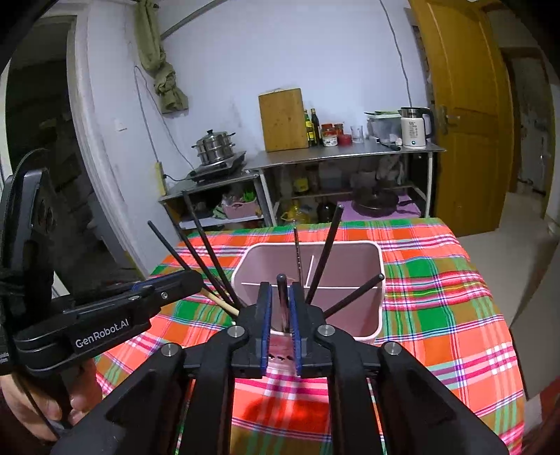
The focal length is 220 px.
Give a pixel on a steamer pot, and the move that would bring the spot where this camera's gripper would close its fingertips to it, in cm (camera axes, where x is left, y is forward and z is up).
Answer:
(214, 147), offset (40.8, 111.2, 58.8)

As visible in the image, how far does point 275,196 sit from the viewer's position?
141.4 centimetres

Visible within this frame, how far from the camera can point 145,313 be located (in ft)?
0.295

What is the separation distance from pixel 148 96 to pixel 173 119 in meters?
0.334

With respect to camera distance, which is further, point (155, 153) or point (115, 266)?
point (115, 266)

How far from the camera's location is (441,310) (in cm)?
23.7

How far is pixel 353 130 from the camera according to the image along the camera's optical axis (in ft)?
4.072

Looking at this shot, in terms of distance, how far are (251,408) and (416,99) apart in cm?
183.3

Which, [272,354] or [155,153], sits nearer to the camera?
[272,354]

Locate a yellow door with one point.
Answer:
[466, 123]

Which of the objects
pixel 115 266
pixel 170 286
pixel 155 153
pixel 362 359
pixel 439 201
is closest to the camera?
pixel 362 359

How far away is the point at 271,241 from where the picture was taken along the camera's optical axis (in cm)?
52.2

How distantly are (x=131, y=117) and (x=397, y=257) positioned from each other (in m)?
1.558

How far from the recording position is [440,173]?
103.8 cm

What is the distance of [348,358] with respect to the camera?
0.060 meters

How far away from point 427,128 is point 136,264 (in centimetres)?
201.7

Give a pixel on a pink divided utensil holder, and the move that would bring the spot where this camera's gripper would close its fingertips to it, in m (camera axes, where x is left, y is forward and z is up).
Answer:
(350, 266), offset (-0.079, 0.099, 0.001)

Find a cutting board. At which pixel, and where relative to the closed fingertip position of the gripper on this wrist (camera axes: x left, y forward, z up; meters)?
[284,119], offset (-0.038, 1.207, 0.832)

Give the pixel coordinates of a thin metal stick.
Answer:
(298, 252)

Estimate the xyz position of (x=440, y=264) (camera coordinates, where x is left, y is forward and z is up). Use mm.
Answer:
(-289, 304, -52)

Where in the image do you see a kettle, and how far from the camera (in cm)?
[415, 128], 87.3 cm

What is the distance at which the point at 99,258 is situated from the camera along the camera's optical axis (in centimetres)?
212.3

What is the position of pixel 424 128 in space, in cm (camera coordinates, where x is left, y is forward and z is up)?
(-80.1, 87.1, 58.4)
